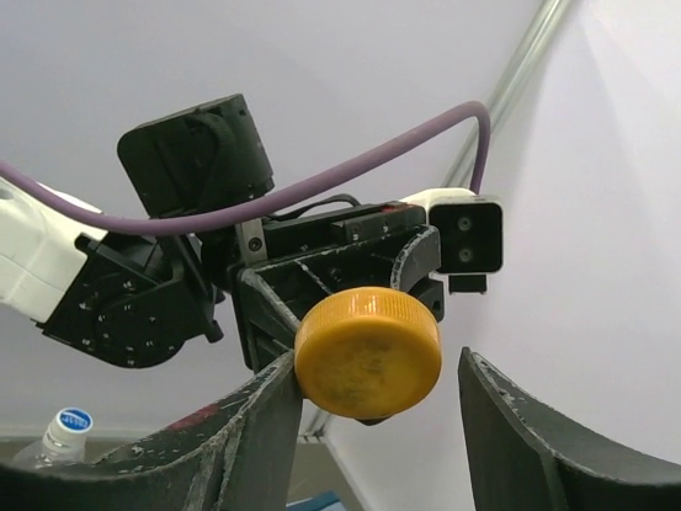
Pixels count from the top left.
(1) To put the white cap near (69,427) at the orange cap near (367,344), which way in the frame must it move? Answer with up or down.
Solution: Up
(2) Horizontally in the photo, is the path from the orange cap near (367,344) to the white cap near (69,427) to the right or to the left?
Solution: Left
(3) With respect to the orange cap near (367,344), where is the white cap near (69,427) in depth from the camera: closer or farther?
Solution: Farther
(4) With fingers that open to 0.66 inches, is the orange cap near (367,344) narrow enough for the gripper to close around it? Yes or no?
Solution: No
